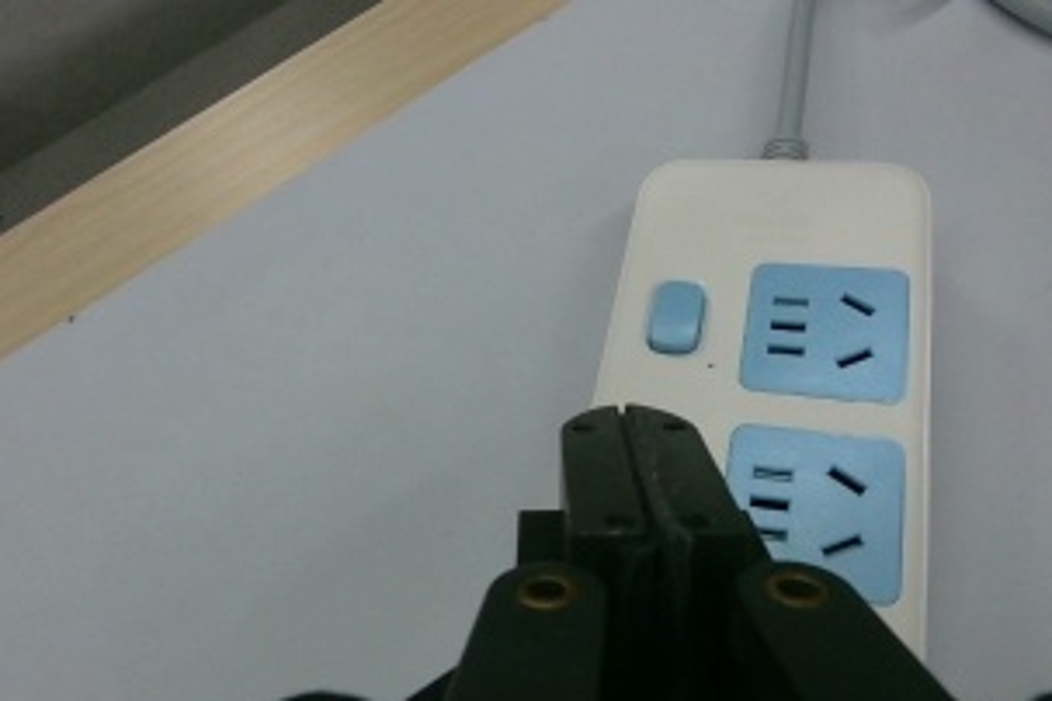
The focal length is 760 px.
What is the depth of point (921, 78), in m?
0.238
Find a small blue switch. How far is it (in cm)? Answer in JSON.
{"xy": [678, 307], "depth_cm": 17.5}
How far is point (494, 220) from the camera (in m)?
0.241
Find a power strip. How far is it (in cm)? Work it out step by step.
Location: (769, 331)
Endpoints: (598, 404), (925, 408)
Span in the image = √((925 − 598)² + (408 − 404)²) = 327 px
Physical span ≈ 6.8 cm
Distance = focal length × physical span ÷ span in the image = 760 × 6.8 ÷ 327 = 15.8 cm
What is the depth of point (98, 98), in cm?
157.5
